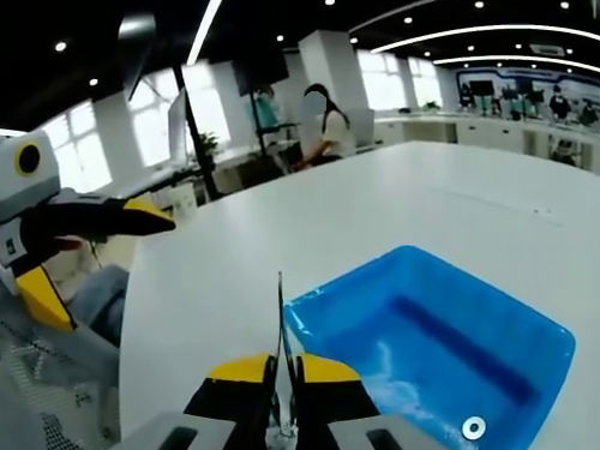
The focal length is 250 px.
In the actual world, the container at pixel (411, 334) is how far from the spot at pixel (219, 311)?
About 0.191 metres.
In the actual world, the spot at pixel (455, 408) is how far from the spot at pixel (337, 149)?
About 2.124 metres.
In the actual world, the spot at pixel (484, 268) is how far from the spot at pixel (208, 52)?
About 4.804 metres.
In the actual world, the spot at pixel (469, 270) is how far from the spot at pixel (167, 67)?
About 4.757 metres.
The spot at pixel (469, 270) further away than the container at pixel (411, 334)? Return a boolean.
True
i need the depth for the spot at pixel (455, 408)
It's about 0.105 metres away.
